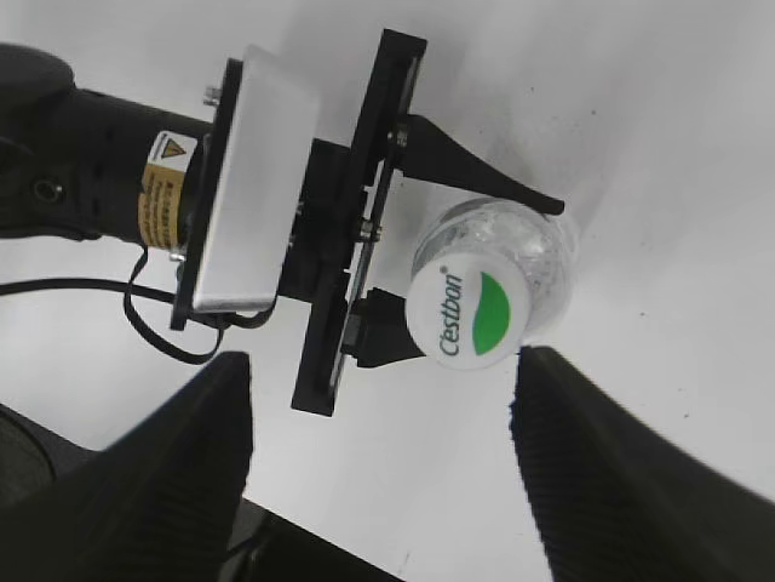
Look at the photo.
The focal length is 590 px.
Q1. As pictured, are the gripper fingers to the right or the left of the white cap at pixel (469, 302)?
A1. left

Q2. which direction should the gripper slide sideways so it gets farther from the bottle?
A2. left

